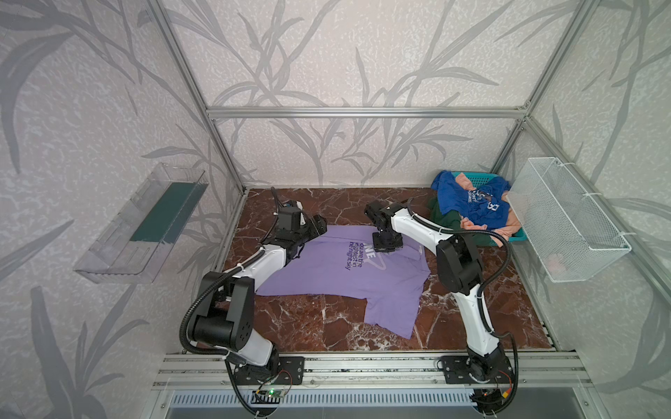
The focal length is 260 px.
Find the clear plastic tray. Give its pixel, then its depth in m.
(173, 193), 0.783 m
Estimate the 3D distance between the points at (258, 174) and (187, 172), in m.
0.362
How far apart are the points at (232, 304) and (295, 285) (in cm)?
47.2
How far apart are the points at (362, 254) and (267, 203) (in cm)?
51.0
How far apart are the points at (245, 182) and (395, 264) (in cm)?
81.2
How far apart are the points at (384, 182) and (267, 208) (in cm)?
56.8
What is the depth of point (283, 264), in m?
0.656
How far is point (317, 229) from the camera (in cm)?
84.2
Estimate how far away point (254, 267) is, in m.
0.536
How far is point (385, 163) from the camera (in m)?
1.192
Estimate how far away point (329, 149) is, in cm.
112.7
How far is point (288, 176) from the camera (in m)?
1.243
